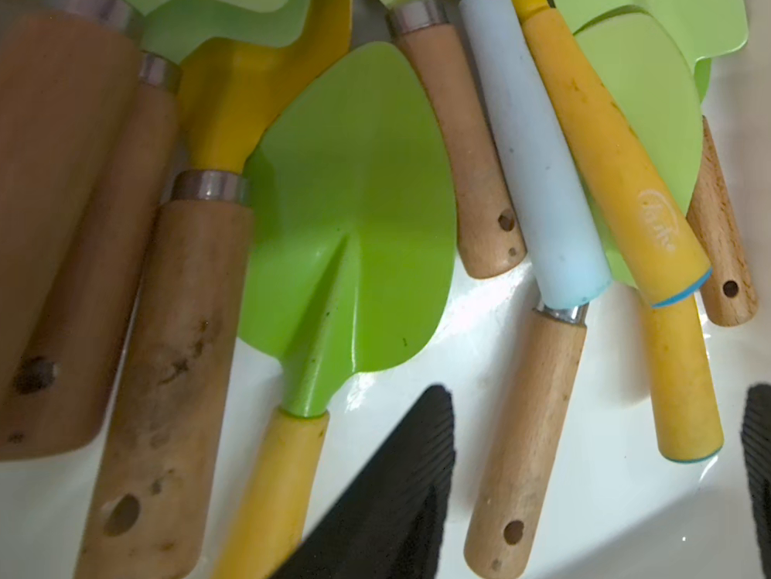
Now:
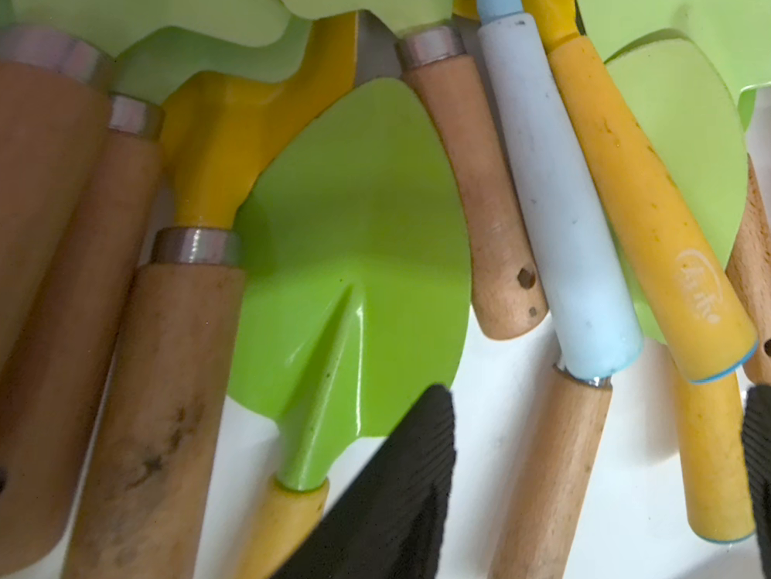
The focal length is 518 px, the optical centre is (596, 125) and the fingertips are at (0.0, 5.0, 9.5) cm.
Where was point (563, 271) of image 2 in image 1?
[538, 211]
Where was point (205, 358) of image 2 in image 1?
[222, 281]
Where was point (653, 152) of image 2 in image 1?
[616, 108]
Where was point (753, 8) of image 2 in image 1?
out of view
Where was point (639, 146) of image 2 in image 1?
[604, 102]
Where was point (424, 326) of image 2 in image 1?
[413, 275]
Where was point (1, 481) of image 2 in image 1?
[52, 373]
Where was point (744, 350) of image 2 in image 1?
[699, 274]
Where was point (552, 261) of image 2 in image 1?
[528, 203]
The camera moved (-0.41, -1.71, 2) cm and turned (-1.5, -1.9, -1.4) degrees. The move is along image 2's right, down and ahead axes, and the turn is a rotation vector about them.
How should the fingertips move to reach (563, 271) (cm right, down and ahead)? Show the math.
Match in image 1: (538, 211)
Lens distortion: small
Without the rotation = (538, 211) rotated by (1.5, 1.9, 1.4) degrees = (554, 196)
Shift in y = 196 − 271 = -75 px
Pixels from centre = 196 − 125 = 71 px
Depth = (focal length × move down − pixels from centre × move ahead) ÷ shift = (518 × (-1.71) − 71 × 2) ÷ (-75) = (-885.78 − 142) ÷ (-75) = -1027.78 ÷ (-75) = 13.7 cm
Right of the camera ≈ -0.9 cm
Down from the camera ≈ 3.6 cm
Offset = (right, down, depth) − fingertips = (-0.9, 3.6, 13.7) − (0.0, 5.0, 9.5) = (-0.9, -1.4, 4.2) cm
If I closed now, would that point be between the fingertips? no
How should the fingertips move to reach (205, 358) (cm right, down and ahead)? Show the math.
Match in image 1: (222, 281)
Lens distortion: small
Without the rotation = (222, 281) rotated by (1.5, 1.9, 1.4) degrees = (247, 254)
Shift in y = 254 − 358 = -104 px
Pixels from centre = 254 − 125 = 129 px
Depth = (focal length × move down − pixels from centre × move ahead) ÷ shift = (518 × (-1.71) − 129 × 2) ÷ (-104) = (-885.78 − 258) ÷ (-104) = -1143.78 ÷ (-104) = 11.0 cm
Right of the camera ≈ -8.3 cm
Down from the camera ≈ 4.6 cm
Offset = (right, down, depth) − fingertips = (-8.3, 4.6, 11.0) − (0.0, 5.0, 9.5) = (-8.3, -0.4, 1.5) cm
If I closed now, would that point be between the fingertips? no
